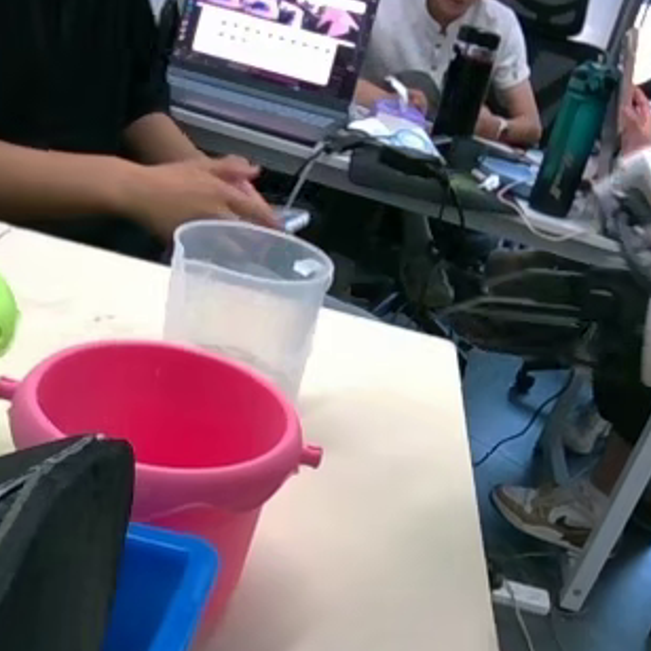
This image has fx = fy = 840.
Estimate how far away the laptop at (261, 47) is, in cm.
148.8
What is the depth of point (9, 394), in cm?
34.2
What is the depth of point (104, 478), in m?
0.091
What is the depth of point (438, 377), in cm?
69.5
